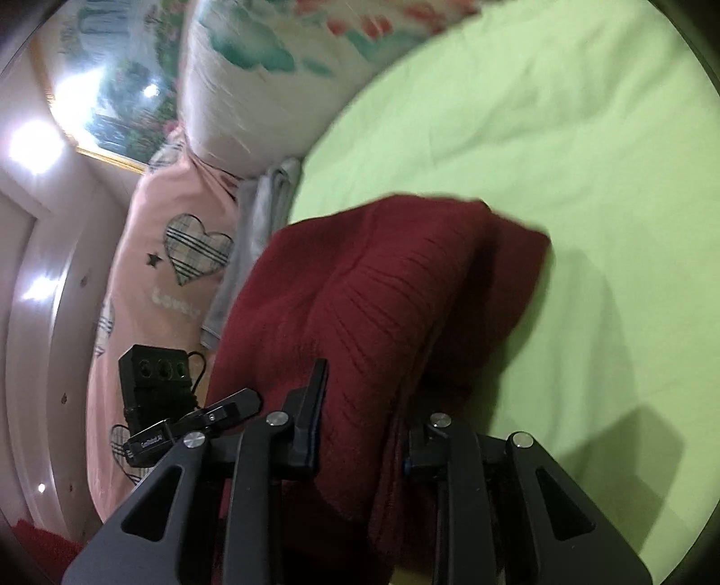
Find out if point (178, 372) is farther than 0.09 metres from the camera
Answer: yes
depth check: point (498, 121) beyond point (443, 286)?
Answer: yes
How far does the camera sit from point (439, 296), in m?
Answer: approximately 0.110 metres
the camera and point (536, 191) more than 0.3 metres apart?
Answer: no
